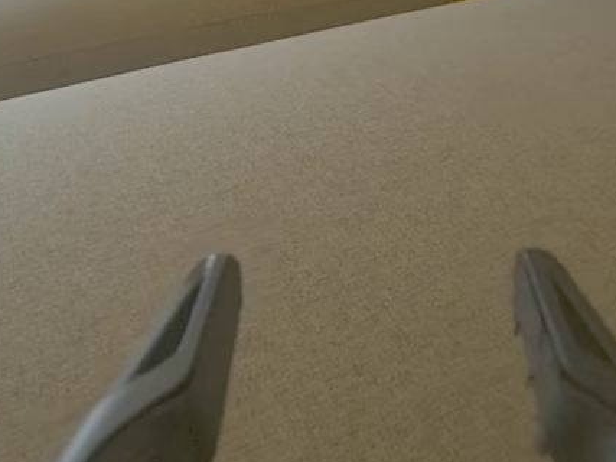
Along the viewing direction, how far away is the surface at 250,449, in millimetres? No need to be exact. about 204 millimeters
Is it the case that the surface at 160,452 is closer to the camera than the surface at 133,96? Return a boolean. true
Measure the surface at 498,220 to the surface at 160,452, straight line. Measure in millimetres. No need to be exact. about 220 millimeters
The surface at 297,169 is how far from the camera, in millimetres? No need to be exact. about 310 millimeters
